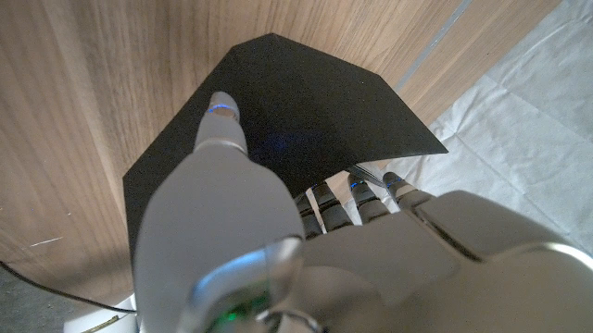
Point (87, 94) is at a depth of 14.3 centimetres.
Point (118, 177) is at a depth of 20.8 centimetres.
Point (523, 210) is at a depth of 40.9 centimetres.
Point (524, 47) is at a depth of 38.2 centimetres.
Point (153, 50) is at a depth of 14.0 centimetres.
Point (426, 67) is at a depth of 31.2 centimetres.
